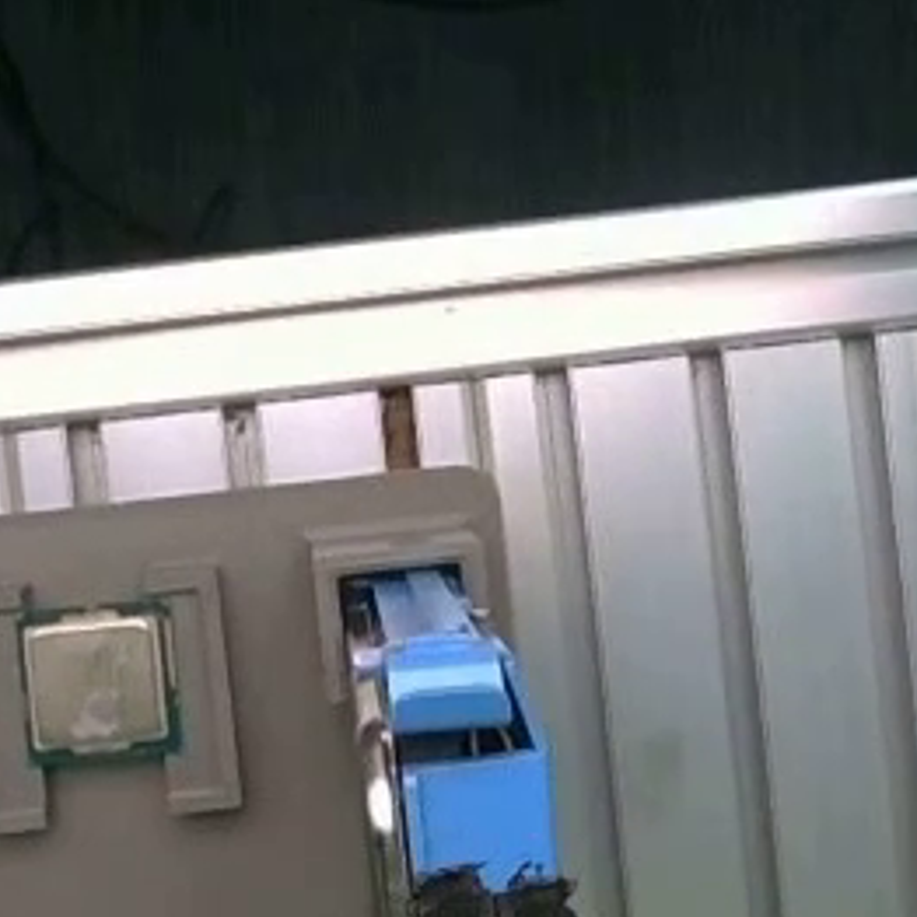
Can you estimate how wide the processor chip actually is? Roughly 3.4 cm.
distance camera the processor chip Roughly 33.0 cm.
